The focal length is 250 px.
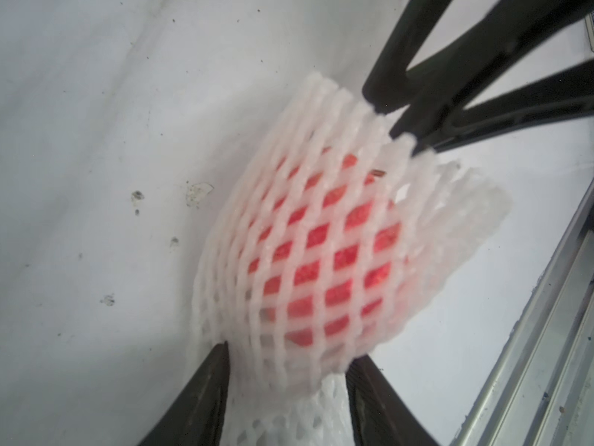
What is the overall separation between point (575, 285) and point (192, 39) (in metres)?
0.31

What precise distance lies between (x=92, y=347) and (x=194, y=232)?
5.2cm

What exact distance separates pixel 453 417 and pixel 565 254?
163mm

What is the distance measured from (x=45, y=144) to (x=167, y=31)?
70 millimetres

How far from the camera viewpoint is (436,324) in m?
0.15

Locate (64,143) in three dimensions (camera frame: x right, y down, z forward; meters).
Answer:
(-0.092, -0.029, 0.094)

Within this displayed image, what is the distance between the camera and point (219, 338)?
98mm

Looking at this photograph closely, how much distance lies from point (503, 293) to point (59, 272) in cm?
24.4

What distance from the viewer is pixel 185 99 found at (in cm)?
11.3

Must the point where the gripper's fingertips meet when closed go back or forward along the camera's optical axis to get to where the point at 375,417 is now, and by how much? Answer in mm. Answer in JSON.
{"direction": "back", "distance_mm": 28}

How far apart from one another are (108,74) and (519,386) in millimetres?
280

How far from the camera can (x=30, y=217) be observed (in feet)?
0.29

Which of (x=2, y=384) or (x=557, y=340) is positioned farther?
(x=557, y=340)

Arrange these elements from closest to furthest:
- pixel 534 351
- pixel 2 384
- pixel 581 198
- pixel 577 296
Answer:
pixel 2 384 → pixel 534 351 → pixel 577 296 → pixel 581 198

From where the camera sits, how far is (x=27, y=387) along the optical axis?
82 millimetres

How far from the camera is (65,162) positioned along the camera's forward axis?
93 millimetres

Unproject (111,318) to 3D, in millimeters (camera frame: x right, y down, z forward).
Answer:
(-71, 34, 93)

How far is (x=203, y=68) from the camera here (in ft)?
0.39

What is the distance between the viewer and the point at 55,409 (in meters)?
0.08

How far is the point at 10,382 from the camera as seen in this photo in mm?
81

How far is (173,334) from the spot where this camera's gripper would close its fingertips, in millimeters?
47

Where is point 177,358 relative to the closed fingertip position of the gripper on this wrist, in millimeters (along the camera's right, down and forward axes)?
(-45, 3, 3)

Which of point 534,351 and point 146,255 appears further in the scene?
point 534,351

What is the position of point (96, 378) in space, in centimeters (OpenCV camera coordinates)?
(-7.3, 5.3, 8.9)

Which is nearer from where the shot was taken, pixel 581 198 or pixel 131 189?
pixel 131 189

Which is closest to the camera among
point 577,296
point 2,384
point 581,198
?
point 2,384

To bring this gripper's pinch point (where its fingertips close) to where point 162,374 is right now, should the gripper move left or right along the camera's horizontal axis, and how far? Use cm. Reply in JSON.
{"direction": "left", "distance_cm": 4.9}
